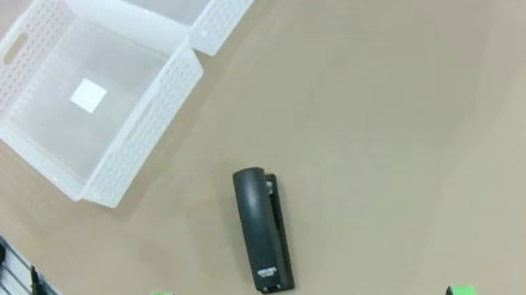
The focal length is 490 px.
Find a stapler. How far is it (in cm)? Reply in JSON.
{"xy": [262, 229], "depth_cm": 43.9}
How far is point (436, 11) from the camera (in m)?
0.53
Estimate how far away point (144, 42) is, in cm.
59.0
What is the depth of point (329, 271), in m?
0.46
